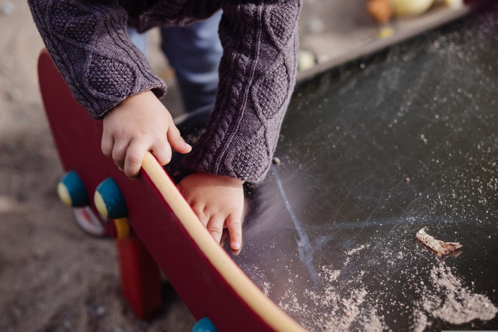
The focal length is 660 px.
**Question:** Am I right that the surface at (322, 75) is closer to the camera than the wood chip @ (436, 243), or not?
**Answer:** Nope.

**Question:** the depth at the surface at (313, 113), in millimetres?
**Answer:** Its depth is about 664 mm.

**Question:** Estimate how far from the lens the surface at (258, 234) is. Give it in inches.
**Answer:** Depth: 21.2 in.

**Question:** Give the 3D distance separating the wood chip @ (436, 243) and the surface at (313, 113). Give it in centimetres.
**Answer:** Estimated: 19.6 cm.

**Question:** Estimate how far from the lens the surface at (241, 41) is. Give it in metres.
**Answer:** Roughly 0.524 m from the viewpoint.

